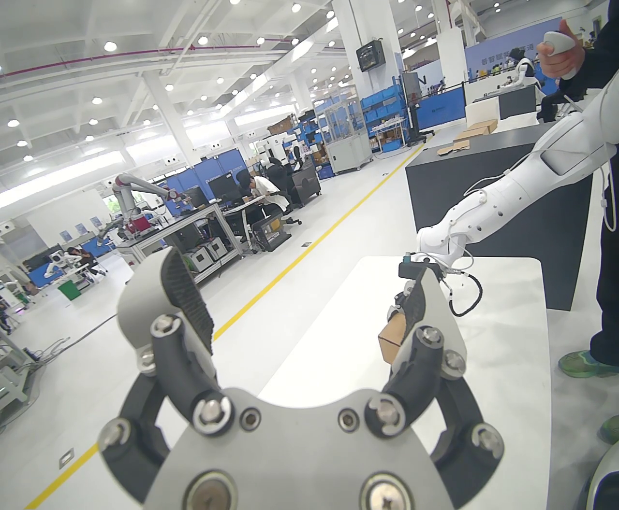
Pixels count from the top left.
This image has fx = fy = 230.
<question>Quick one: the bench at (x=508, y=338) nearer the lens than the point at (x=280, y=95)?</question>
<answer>Yes.</answer>
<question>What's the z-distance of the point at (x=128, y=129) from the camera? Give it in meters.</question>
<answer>Approx. 6.22 m.</answer>
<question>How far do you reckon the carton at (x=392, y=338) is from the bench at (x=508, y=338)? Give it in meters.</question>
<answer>Approx. 0.29 m.</answer>
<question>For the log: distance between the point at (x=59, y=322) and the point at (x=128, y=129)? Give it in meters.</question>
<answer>Approx. 5.31 m.</answer>
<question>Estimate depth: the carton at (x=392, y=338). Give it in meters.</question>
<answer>Approx. 0.47 m.</answer>
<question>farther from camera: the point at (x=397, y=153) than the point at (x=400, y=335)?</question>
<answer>Yes.</answer>
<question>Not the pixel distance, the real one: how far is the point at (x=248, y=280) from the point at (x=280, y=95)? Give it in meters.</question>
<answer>Approx. 6.49 m.</answer>
